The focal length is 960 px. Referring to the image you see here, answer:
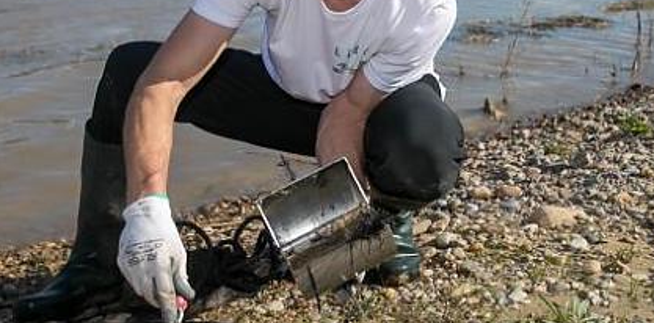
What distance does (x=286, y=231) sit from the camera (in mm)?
2515

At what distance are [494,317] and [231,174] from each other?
2.72 meters

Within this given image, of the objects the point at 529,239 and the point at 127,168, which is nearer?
the point at 127,168

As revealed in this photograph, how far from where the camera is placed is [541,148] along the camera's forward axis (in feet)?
17.8

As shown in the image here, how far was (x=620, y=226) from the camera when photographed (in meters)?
3.62

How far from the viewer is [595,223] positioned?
3.67 m

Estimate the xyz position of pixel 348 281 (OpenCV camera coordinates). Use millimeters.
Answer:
(64, 357, 2882)

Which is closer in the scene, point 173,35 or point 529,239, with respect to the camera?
point 173,35

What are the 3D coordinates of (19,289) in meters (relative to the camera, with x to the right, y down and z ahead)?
(-1.06, 0.44, 3.27)

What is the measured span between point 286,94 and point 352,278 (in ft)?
2.02

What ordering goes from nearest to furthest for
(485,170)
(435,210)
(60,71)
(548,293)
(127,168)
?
(127,168) < (548,293) < (435,210) < (485,170) < (60,71)

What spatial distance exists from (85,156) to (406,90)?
971 millimetres

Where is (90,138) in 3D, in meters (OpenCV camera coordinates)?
(-0.70, -0.07, 2.81)

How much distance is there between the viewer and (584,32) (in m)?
11.9

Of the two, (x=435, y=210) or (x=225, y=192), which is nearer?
(x=435, y=210)

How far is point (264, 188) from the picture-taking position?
16.4 ft

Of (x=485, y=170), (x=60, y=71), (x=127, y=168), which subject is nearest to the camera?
(x=127, y=168)

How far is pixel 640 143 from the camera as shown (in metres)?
5.22

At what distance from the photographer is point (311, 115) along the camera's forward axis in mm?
2981

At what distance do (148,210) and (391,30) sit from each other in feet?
2.96

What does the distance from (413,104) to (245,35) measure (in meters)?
7.74

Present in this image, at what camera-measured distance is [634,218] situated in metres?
3.71

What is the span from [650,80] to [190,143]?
15.7 ft
